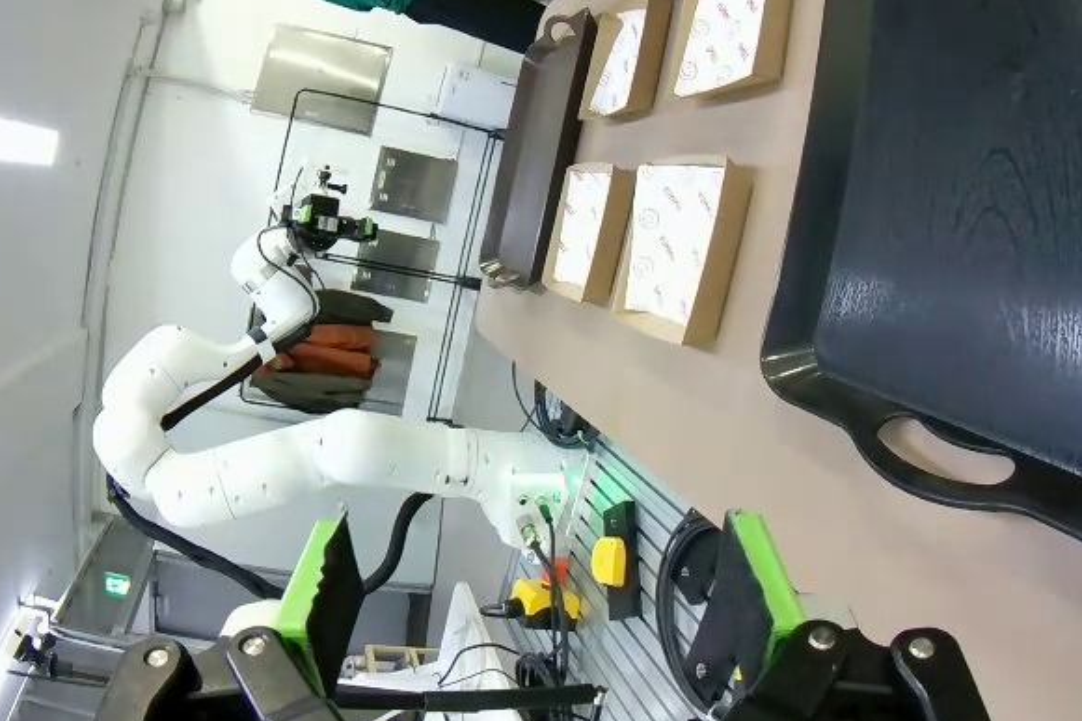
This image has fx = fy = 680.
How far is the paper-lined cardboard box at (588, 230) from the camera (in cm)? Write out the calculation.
True span: about 14.7 cm
Edge pixels: (573, 298), (604, 164)
Span in pixels = sqrt((604 - 573)^2 + (298 - 164)^2) = 138 px
Depth = focal length * true span / span in pixels = 680 * 14.7 / 138 = 72.4 cm
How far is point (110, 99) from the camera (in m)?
3.21
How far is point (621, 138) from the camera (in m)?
0.72
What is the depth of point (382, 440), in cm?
95.6
